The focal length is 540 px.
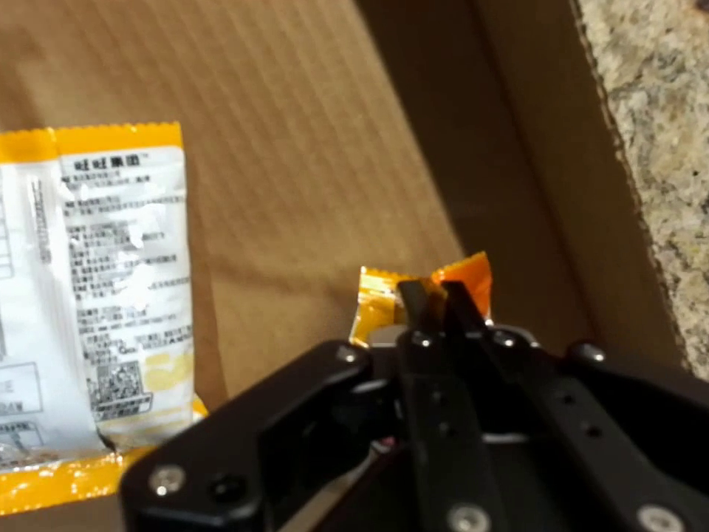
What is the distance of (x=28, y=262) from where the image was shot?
0.149 m

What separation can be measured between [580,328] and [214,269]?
14.5cm

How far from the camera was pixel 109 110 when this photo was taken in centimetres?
16.0

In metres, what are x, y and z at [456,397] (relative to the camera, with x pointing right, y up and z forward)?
(0.019, -0.024, 0.100)

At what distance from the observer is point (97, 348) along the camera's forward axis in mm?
156

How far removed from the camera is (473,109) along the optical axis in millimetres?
188

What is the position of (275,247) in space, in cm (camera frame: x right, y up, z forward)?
(-2.7, 0.6, 18.2)

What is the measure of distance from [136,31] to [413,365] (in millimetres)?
125

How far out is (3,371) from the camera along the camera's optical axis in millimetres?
147

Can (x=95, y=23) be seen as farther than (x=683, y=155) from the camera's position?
No

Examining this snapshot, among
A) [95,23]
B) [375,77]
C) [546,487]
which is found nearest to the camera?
[546,487]

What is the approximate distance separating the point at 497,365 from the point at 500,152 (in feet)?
0.317

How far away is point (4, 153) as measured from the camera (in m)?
0.149

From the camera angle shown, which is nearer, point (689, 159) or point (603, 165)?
point (603, 165)

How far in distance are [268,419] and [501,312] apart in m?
0.132

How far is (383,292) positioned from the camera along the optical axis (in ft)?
0.599

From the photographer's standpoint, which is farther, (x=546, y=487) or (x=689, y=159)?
(x=689, y=159)

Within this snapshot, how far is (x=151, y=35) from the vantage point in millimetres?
158

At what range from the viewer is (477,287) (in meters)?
0.167

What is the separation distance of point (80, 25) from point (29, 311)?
83 millimetres

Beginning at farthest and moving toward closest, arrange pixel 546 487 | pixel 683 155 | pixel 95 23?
pixel 683 155 → pixel 95 23 → pixel 546 487

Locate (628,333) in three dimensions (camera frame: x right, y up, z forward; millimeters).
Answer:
(104, -26, 209)

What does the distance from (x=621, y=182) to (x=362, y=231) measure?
82 millimetres
